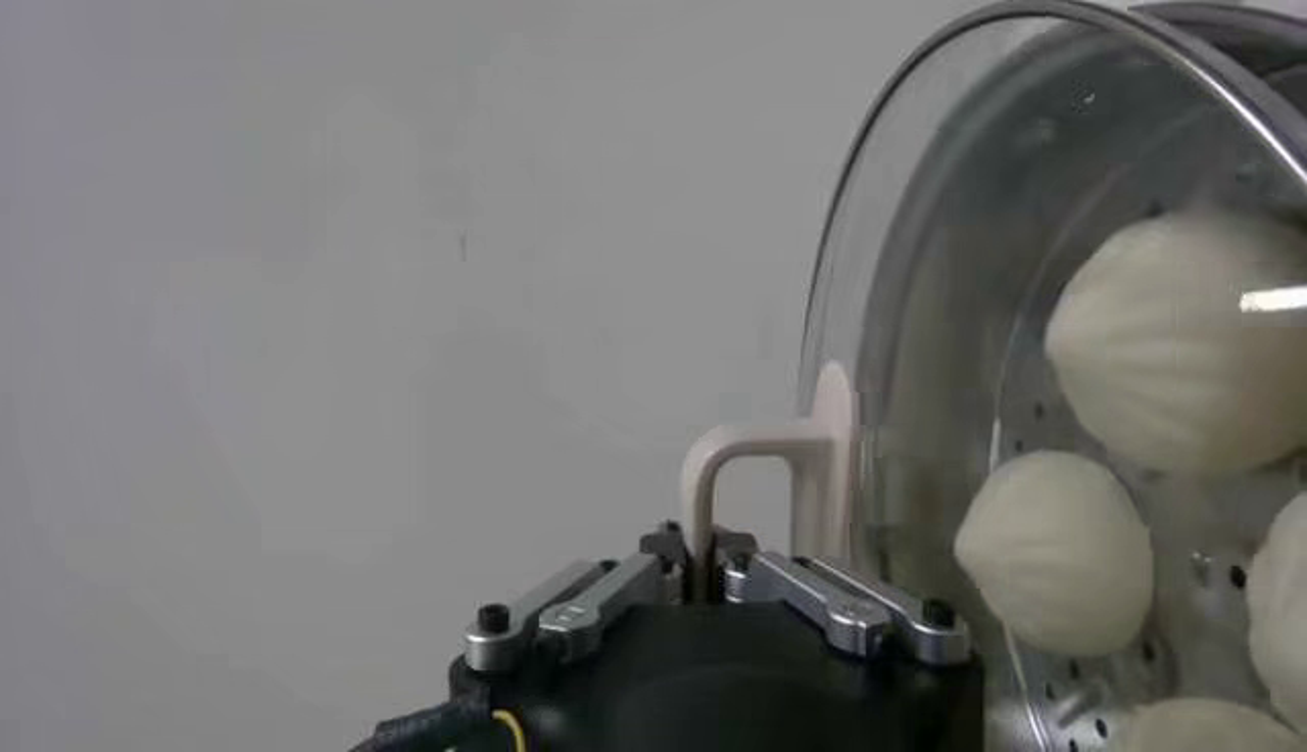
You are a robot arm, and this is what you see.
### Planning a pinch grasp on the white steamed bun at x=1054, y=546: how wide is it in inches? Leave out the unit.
2.5

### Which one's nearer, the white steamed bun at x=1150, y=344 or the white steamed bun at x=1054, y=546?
white steamed bun at x=1150, y=344

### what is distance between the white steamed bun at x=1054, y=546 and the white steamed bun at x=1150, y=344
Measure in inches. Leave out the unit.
3.6

